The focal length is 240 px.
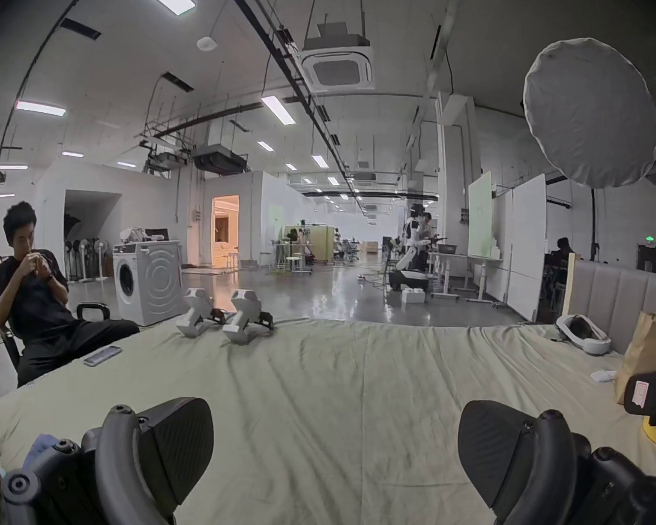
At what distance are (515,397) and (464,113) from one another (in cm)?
716.3

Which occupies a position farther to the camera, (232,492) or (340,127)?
(340,127)

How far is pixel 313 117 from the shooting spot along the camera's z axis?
4816mm

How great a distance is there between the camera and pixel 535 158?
5.11 m

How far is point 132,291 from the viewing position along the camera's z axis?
75.56 inches

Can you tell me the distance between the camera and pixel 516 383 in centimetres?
46.1

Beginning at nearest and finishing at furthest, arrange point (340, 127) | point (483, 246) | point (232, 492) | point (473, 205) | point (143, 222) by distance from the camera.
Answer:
1. point (232, 492)
2. point (483, 246)
3. point (473, 205)
4. point (143, 222)
5. point (340, 127)

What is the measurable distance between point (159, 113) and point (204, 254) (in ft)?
14.97

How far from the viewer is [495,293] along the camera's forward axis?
341.2 cm

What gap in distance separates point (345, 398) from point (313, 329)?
46.0 centimetres

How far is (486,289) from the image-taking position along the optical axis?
3.83m

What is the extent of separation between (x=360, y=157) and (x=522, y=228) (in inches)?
239.74

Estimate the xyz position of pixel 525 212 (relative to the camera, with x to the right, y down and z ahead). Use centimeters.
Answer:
(254.8, -72.5, 244.6)

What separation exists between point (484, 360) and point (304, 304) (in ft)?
9.66

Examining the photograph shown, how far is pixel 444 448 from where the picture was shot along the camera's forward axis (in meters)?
0.30

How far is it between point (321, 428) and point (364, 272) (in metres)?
5.65

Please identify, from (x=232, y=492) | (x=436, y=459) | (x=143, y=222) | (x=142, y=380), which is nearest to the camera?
(x=232, y=492)

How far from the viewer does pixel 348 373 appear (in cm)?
59.0

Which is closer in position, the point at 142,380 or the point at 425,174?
the point at 142,380

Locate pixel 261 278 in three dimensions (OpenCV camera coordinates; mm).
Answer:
(-1520, 355, 5434)

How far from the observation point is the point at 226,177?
7160 millimetres

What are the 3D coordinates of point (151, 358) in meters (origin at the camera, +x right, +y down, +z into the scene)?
(-0.549, 0.279, 0.580)

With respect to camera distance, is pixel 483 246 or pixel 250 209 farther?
pixel 250 209
